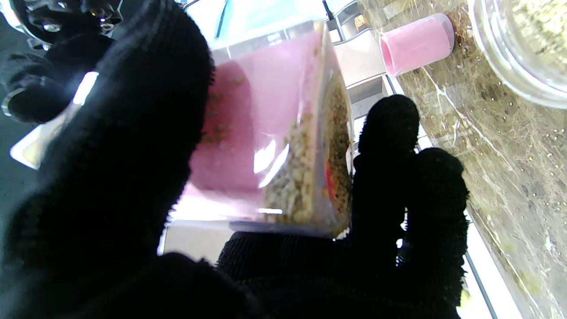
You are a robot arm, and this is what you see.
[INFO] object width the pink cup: 5.5 cm
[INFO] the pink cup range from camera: 30.4 cm
